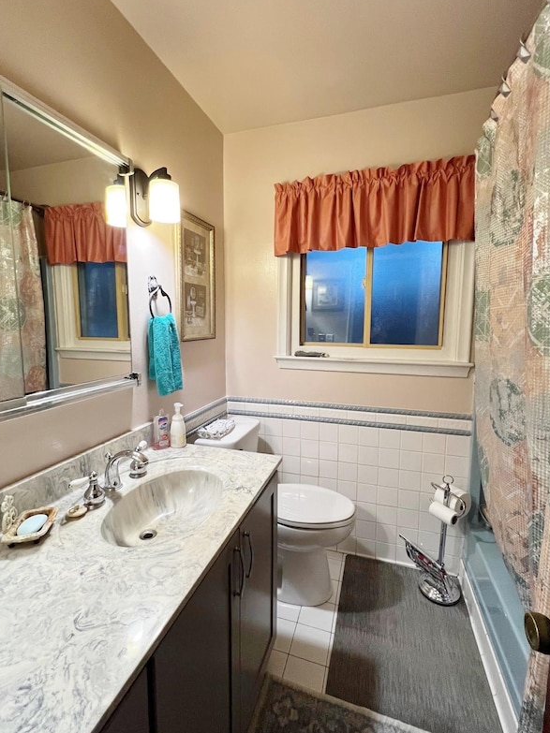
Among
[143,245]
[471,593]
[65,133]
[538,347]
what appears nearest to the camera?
[538,347]

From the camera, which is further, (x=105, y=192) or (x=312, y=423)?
(x=312, y=423)

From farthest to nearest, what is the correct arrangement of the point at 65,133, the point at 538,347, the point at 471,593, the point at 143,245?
the point at 471,593 > the point at 143,245 > the point at 65,133 > the point at 538,347

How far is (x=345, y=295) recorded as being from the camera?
201cm

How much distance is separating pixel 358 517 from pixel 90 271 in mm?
1858

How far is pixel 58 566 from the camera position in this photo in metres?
0.75

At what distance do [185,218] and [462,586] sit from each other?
7.59 feet

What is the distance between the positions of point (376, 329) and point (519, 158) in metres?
1.06

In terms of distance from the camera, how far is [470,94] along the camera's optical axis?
1.62 m

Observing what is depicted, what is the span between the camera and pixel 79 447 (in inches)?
44.0

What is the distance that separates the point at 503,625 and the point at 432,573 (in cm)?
45

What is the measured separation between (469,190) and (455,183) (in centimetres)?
7

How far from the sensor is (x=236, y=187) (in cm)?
202

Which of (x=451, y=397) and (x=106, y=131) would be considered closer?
(x=106, y=131)

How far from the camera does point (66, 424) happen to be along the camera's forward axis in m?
1.07

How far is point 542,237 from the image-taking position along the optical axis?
79 cm

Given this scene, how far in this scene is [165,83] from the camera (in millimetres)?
1457

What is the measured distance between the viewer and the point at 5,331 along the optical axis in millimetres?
882

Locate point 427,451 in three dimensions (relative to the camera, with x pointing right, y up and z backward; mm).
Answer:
(825, -460, -1864)

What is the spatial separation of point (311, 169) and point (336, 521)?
1.84 meters

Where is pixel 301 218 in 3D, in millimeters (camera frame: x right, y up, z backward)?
(142, 815, -1856)

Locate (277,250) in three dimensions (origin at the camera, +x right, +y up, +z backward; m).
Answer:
(0.01, 0.66, -1.91)
